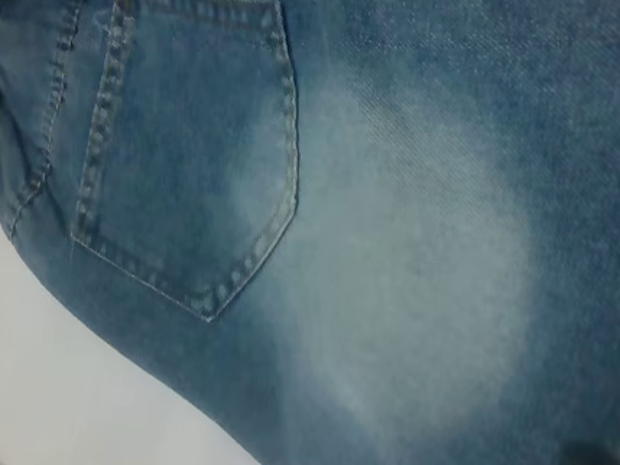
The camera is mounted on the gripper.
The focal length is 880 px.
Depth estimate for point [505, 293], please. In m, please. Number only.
0.201
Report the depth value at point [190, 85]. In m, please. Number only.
0.339
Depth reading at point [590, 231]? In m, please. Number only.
0.186
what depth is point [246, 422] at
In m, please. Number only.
0.309
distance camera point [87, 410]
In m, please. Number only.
0.392
